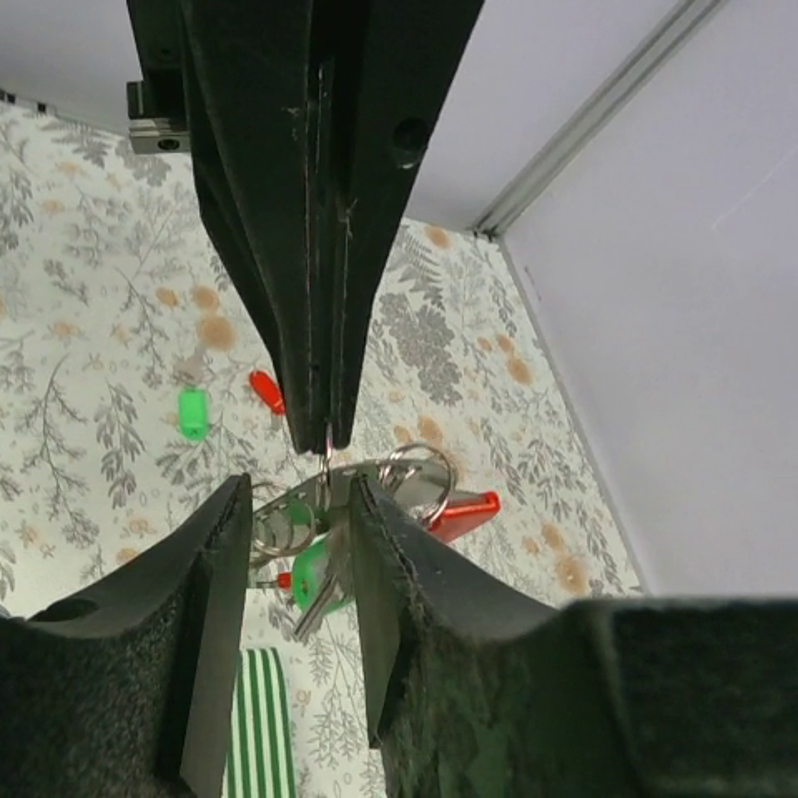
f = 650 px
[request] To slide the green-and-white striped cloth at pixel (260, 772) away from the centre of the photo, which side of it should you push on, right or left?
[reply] Right
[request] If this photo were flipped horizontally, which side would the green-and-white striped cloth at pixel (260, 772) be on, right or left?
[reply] Right
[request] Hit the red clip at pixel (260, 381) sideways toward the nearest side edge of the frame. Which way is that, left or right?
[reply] Left
